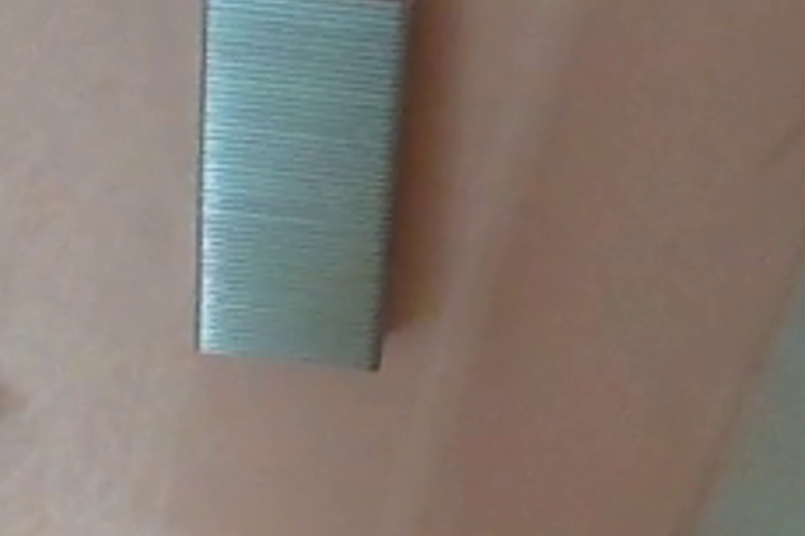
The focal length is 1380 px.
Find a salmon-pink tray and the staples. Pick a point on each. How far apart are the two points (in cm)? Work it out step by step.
Salmon-pink tray: at (691, 40), depth ≈ 6.6 cm
Staples: at (299, 169), depth ≈ 8.7 cm
Gap in the image plane ≈ 2.1 cm
Depth gap = 8.7 − 6.6 = 2.1 cm
Total distance = √(gap in the image plane² + depth gap²) = √(2.1² + 2.1²) = 3.0 cm
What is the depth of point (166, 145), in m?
0.09
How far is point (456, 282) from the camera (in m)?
0.09
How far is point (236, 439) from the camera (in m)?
0.10
